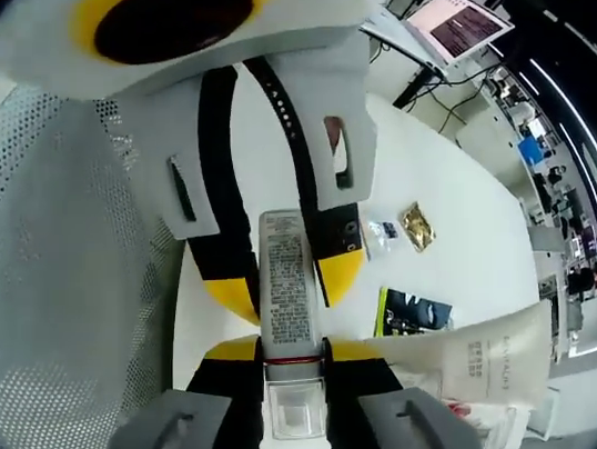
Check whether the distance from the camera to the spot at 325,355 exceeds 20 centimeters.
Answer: no
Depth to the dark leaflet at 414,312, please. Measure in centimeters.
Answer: The camera is 25.0 centimeters from the dark leaflet at 414,312.
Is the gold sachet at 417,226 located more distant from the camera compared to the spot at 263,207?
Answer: yes
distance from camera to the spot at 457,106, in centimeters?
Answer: Looks like 257.5 centimeters.
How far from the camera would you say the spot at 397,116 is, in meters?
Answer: Around 0.424 meters.
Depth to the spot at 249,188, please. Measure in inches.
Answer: I'd say 9.3 inches.
